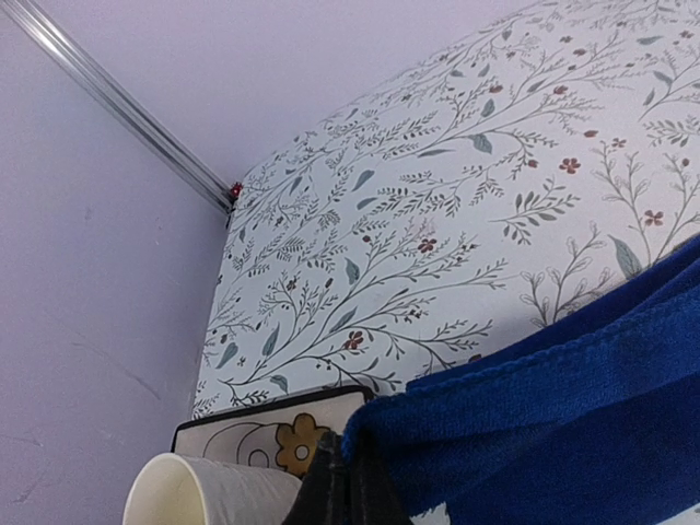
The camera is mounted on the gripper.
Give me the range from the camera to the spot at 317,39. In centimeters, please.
About 45.8 cm.
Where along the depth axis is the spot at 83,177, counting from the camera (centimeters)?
About 39.9 cm.
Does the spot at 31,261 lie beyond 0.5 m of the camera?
no
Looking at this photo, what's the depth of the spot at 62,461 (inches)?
It's roughly 9.7 in from the lens.
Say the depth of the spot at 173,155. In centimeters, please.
About 54.7 cm.
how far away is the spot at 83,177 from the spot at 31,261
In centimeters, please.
I'd say 14.7 cm.
